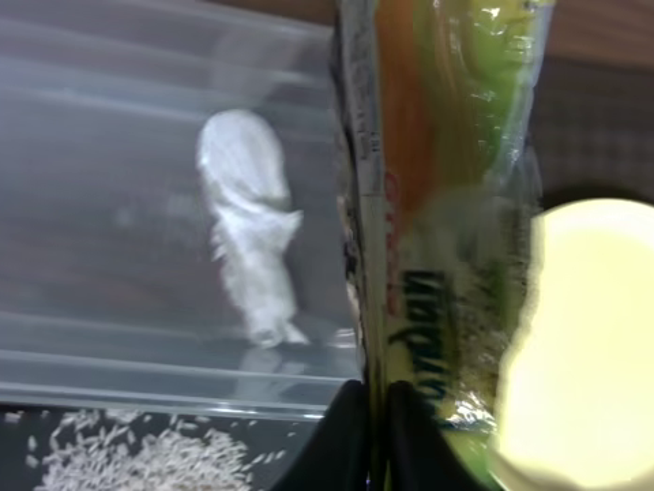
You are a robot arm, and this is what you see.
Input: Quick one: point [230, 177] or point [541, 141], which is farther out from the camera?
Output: Point [541, 141].
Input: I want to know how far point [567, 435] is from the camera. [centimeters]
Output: 24.6 centimeters.
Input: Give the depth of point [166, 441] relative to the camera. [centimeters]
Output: 23.8 centimeters.
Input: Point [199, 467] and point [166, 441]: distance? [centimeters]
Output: 2.2 centimeters.
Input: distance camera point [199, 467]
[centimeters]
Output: 23.7 centimeters.
